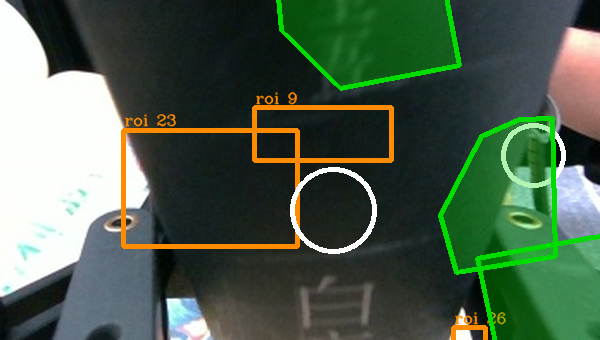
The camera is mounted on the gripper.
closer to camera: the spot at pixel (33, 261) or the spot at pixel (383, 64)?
spot at pixel (383, 64)

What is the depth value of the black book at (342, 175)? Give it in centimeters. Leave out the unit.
4.5

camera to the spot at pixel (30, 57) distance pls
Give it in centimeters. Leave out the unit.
26.8

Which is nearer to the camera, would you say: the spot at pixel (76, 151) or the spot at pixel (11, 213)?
spot at pixel (11, 213)

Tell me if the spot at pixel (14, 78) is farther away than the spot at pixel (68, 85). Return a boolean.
False

